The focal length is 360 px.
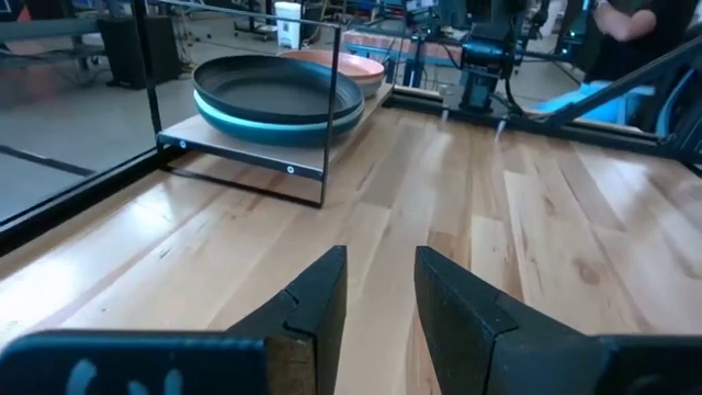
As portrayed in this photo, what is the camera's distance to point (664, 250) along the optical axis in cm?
38.3

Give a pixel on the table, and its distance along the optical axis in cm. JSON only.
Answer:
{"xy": [527, 219], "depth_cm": 40.9}

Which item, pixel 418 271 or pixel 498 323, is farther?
pixel 418 271

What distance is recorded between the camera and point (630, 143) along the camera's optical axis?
0.636 metres

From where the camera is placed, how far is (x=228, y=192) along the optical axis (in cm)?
39.7

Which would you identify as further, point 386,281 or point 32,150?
point 32,150

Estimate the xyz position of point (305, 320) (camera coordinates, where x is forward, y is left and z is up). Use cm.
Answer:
(6.2, 0.8, -2.1)

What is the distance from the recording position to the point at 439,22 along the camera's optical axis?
45.2 cm

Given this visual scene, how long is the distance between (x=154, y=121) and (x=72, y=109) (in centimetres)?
324.0

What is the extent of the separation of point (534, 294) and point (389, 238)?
138mm

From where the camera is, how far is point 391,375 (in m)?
0.231

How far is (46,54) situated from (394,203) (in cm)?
420.5

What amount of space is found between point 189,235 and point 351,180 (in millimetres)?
200

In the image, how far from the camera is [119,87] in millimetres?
3376

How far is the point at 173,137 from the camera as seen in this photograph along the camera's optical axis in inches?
15.59

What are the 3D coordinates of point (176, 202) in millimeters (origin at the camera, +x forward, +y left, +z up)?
(371, 186, -2)

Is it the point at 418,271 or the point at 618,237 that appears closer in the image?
the point at 418,271

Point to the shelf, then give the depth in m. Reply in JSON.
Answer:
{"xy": [219, 148], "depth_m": 0.386}

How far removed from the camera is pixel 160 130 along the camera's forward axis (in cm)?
40.3
